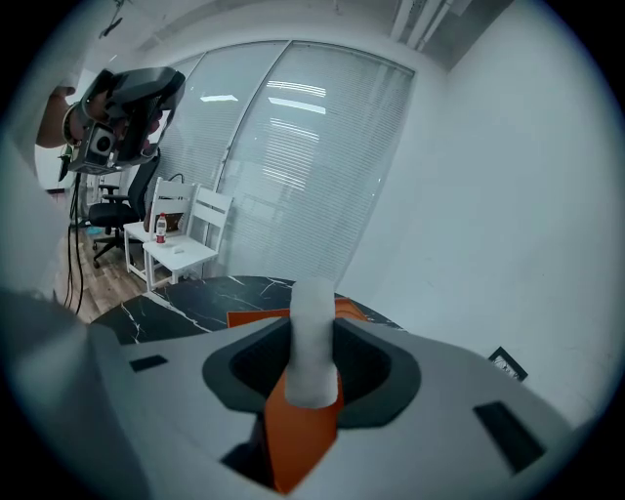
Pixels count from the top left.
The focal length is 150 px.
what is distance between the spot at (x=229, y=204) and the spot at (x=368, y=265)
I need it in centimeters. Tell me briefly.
105.3cm
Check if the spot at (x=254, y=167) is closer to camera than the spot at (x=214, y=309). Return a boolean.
false
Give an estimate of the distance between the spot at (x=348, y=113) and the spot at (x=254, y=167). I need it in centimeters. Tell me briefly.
Just about 73.4cm.
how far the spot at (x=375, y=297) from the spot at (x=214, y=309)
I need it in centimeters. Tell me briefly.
Around 104.4cm, point to point.
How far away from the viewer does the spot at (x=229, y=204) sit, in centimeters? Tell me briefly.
Looks like 91.3cm.
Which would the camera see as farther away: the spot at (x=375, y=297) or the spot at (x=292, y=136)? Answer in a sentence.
It would be the spot at (x=375, y=297).
